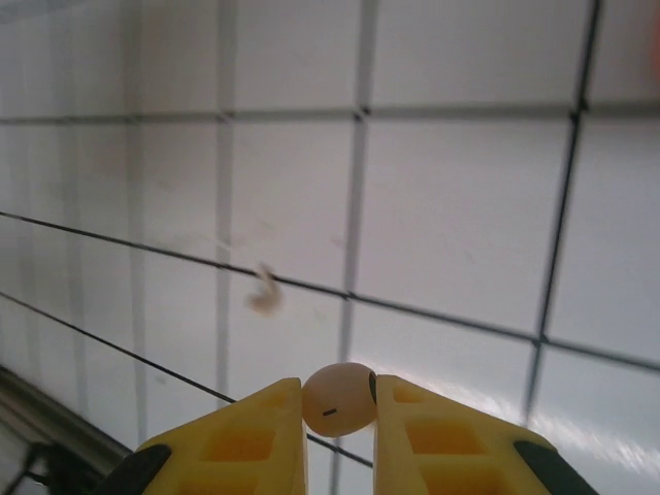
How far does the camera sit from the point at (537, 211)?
7.0 inches
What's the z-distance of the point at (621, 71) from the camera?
6.1 inches
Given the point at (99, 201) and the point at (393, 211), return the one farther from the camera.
The point at (99, 201)
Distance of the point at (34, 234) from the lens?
16.7 inches
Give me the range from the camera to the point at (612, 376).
6.7 inches
